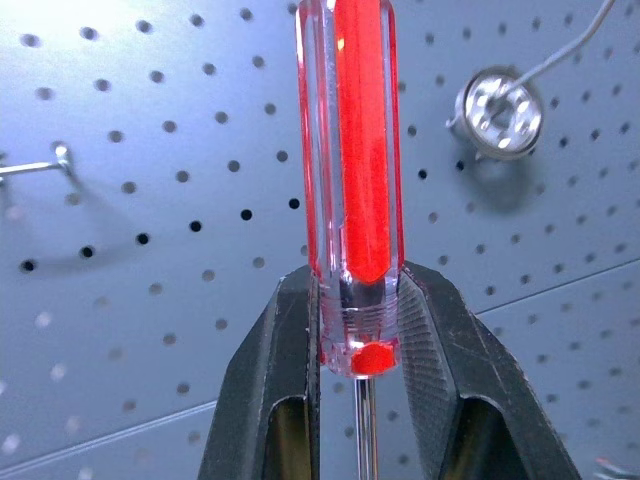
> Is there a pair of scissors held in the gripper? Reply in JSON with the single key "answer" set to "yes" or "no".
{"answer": "no"}
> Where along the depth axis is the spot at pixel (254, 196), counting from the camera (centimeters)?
22
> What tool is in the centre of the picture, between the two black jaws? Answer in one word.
screwdriver
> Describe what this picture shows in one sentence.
A black gripper holds a screwdriver with a clear and red handle in front of a pegboard that has a metal hook and a round metal piece on it.
